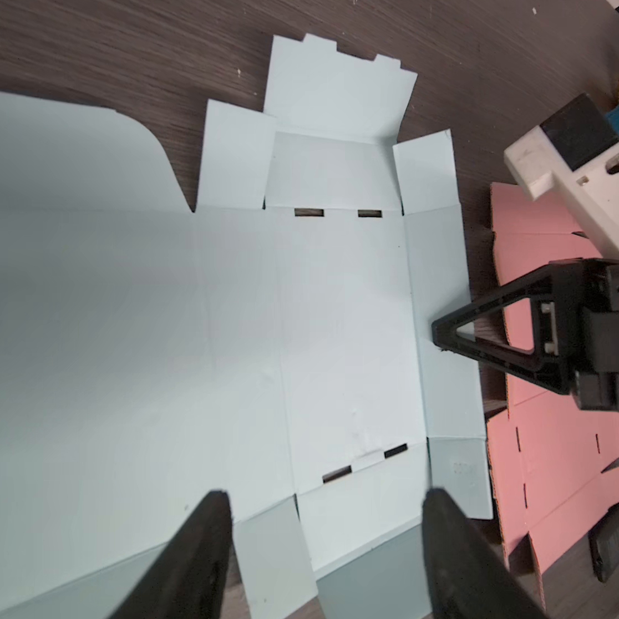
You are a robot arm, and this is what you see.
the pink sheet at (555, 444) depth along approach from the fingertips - 7.6 inches.
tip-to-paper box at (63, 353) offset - 4.2 inches to the left; 0.0 inches up; 2.7 inches forward.
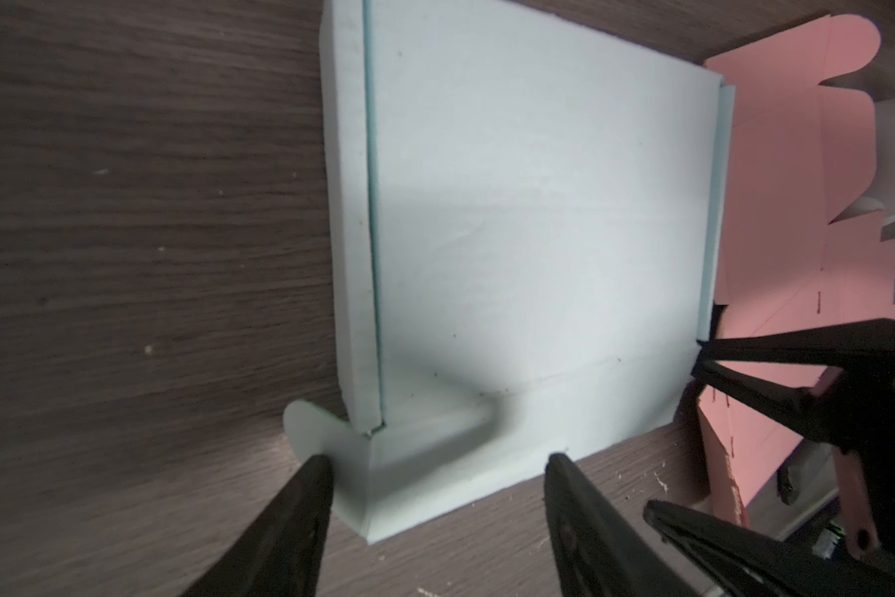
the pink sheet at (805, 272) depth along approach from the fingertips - 7.2 inches.
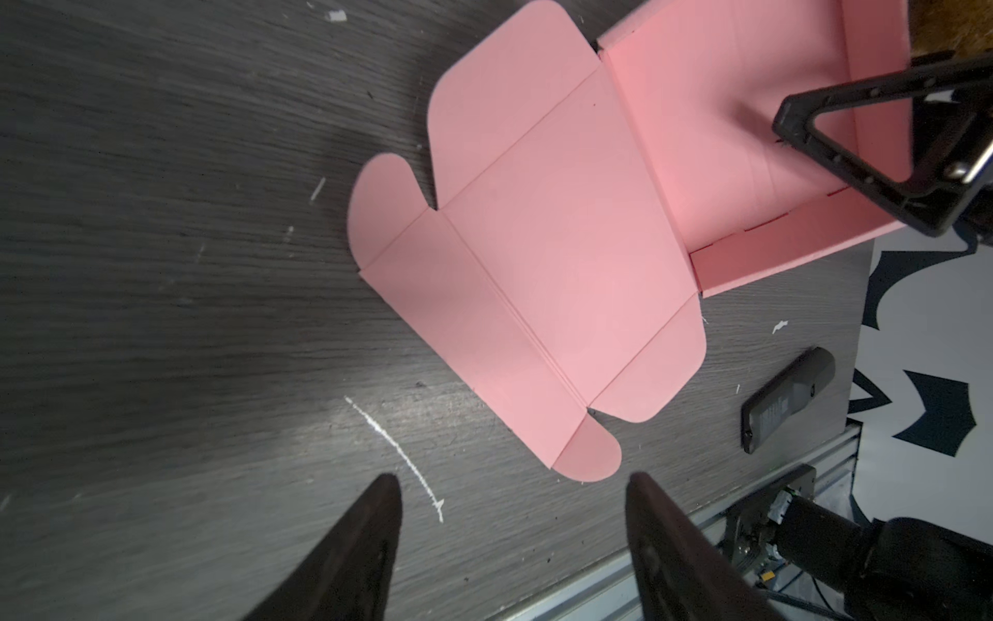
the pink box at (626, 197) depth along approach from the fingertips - 5.0 inches.
